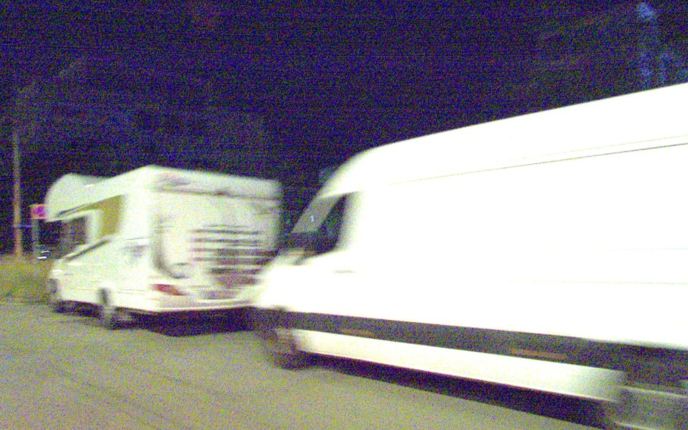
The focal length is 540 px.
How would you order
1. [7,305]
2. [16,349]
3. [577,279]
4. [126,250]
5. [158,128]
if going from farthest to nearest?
[158,128] > [7,305] > [126,250] > [16,349] > [577,279]

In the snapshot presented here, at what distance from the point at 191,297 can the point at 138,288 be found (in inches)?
34.6

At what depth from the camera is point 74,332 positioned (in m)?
9.82

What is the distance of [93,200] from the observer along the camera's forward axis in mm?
11224

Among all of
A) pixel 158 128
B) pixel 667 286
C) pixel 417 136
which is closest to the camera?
pixel 667 286

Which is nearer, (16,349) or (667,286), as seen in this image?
(667,286)

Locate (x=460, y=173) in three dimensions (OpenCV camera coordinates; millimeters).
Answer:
(1068, -365, 4886)

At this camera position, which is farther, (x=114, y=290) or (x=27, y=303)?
(x=27, y=303)

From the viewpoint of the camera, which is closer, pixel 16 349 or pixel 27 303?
pixel 16 349

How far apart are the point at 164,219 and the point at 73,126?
47.1 metres

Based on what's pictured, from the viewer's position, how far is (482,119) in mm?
4817

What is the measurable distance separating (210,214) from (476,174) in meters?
5.84

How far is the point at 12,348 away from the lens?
8.38m

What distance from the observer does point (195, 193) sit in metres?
9.37

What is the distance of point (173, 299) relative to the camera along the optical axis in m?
9.00

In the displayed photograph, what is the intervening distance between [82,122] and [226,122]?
1389cm

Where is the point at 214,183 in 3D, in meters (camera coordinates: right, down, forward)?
(-2.17, -0.51, 9.61)

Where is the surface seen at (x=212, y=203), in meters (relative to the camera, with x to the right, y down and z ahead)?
(-2.16, -0.18, 9.41)

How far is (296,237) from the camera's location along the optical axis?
6293mm

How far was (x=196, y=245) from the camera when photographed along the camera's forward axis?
9.00 m

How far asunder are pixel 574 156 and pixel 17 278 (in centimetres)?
1765

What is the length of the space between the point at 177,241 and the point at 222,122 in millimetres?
52859

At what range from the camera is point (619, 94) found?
3.94 m
